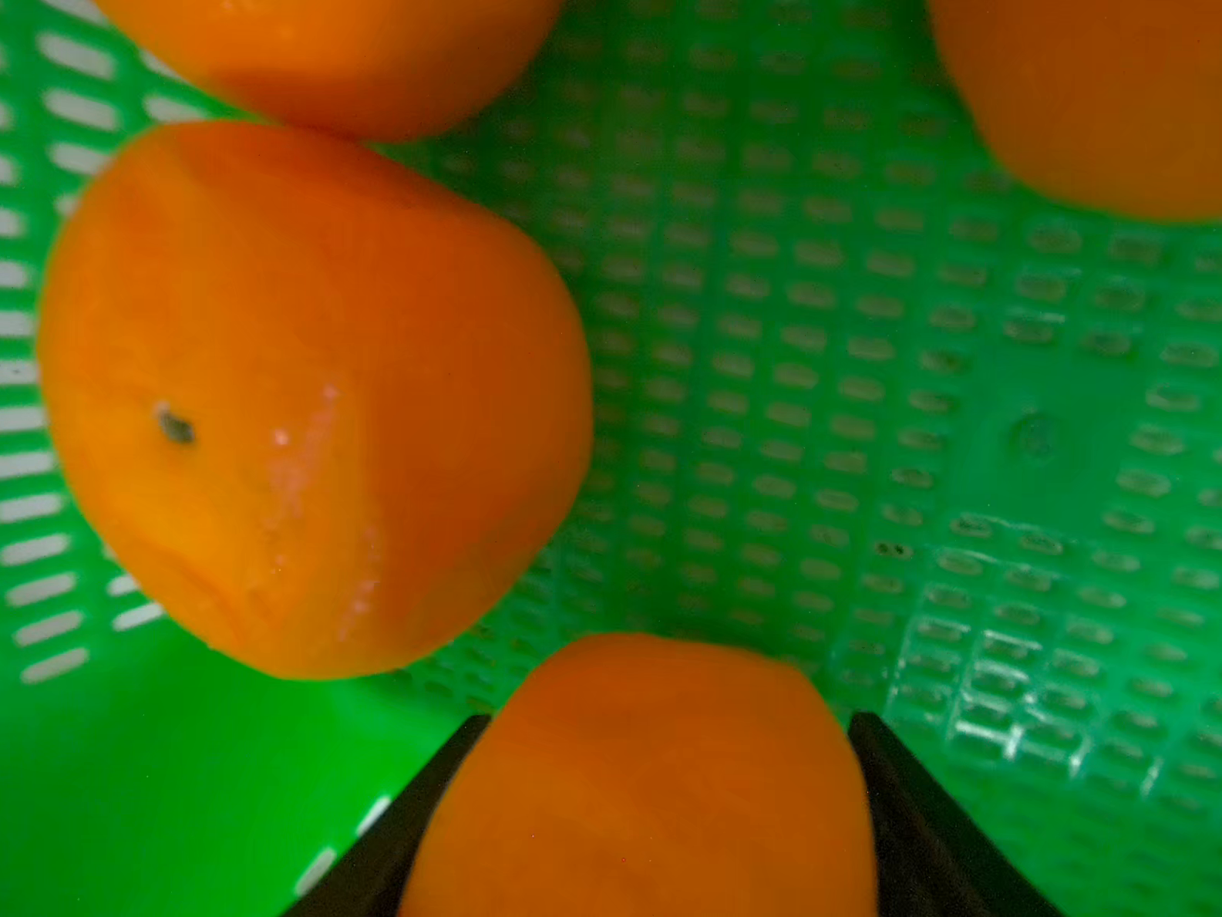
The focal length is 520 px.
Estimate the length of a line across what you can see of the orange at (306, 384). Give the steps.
Actual span ≈ 6.6 cm
Edge pixels: (183, 624), (415, 174)
Span in pixels = √((415 − 183)² + (624 − 174)²) = 506 px
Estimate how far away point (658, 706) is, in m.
0.07
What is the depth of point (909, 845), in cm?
7.6
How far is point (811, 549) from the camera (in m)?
0.10
